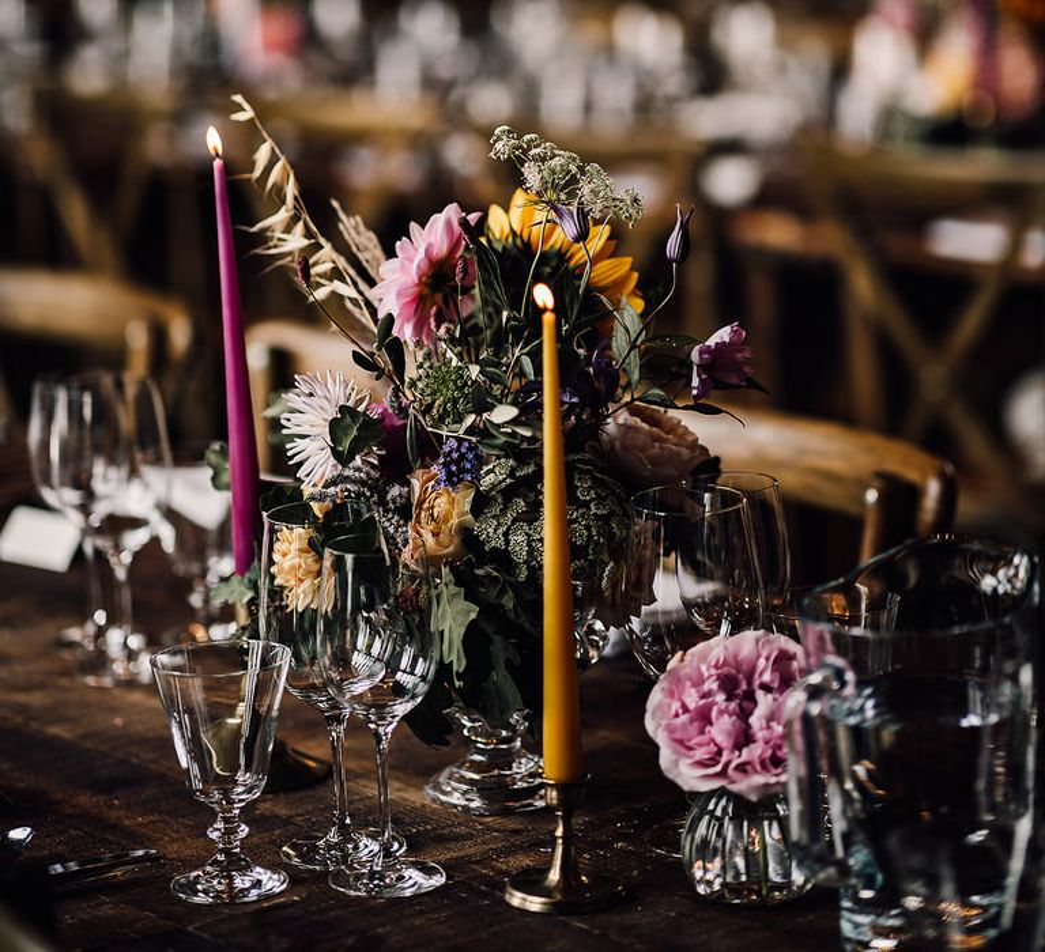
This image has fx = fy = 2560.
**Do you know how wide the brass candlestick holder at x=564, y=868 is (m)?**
Best guess: 0.063 meters.

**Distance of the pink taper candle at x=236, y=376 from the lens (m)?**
About 1.615 meters.

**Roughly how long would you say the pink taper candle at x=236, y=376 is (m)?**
I make the pink taper candle at x=236, y=376 about 0.279 meters.

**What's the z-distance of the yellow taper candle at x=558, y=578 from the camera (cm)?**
138.8 centimeters or so.

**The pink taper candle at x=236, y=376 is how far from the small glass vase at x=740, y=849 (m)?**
Estimated: 0.440 meters.

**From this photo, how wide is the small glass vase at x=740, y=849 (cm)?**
Best guess: 7.3 centimeters.

